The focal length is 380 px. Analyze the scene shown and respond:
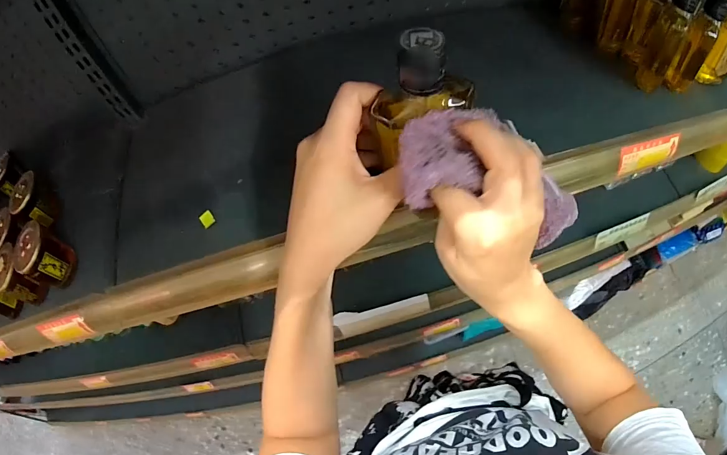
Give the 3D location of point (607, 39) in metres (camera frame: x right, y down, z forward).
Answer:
(0.296, -0.233, 0.359)

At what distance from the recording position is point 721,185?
1.816ft

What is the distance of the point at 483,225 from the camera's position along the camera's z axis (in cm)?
22.0

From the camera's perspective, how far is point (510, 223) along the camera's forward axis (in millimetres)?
219

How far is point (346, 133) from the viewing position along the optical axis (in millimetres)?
239

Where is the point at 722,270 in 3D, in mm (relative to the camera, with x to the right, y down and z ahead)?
(1744, 231, 1245)

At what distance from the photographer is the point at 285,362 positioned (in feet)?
0.97

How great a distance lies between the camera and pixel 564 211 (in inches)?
10.62

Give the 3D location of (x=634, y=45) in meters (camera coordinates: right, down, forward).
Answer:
(0.320, -0.220, 0.335)

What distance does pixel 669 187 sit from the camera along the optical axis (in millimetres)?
626

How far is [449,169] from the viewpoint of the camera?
211mm

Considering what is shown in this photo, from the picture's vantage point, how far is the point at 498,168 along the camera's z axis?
0.21 meters
